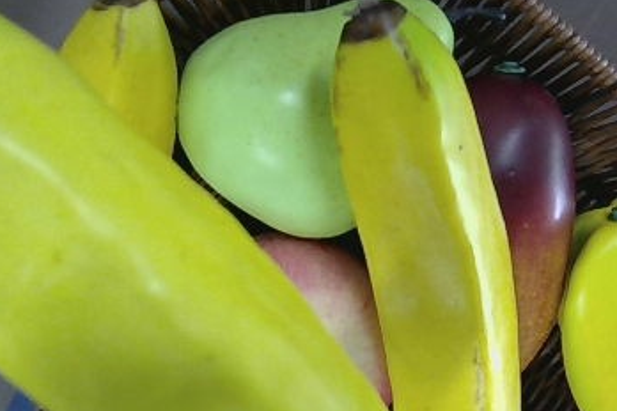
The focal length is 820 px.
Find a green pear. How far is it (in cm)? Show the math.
Pixel: (254, 100)
Endpoints: (265, 221), (268, 14)
Apparent span = √((268 - 265)² + (221 - 14)²) = 207 px
True span ≈ 6.2 cm
Depth = focal length × true span / apparent span = 820 × 6.2 / 207 = 24.6 cm
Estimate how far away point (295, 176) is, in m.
0.241
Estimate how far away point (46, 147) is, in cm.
10.7
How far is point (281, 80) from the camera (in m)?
0.234
